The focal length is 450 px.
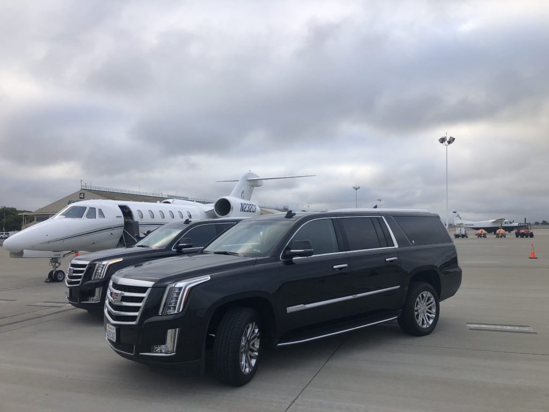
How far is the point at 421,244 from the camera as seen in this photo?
713 centimetres

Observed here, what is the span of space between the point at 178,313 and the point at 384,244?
11.2 feet

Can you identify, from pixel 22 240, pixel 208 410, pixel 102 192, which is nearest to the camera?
pixel 208 410

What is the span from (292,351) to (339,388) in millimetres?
1476

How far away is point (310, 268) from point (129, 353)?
2.25 m

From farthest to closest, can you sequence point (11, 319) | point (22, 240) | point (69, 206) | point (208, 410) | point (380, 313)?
point (69, 206) > point (22, 240) > point (11, 319) > point (380, 313) > point (208, 410)

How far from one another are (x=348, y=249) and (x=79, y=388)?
361 centimetres

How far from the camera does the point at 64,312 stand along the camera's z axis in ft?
29.7

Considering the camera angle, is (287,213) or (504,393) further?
(287,213)

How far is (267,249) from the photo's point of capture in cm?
544

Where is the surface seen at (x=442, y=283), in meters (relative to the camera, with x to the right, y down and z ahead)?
(2.69, 1.24, 7.19)

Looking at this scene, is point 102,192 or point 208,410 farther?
point 102,192

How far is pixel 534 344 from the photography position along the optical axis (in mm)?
6188

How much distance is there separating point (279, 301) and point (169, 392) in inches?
58.2

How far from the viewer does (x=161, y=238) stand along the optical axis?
966 cm

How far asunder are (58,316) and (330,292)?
583 centimetres

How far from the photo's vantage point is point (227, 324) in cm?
458

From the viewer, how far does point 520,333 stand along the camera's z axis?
677cm

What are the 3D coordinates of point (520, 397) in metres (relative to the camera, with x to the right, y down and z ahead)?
(2.39, 1.85, 4.34)

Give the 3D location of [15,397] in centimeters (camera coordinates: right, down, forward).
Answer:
(-261, 193, 451)

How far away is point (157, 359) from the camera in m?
4.36

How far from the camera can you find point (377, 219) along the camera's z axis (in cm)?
677

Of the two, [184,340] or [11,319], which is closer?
[184,340]
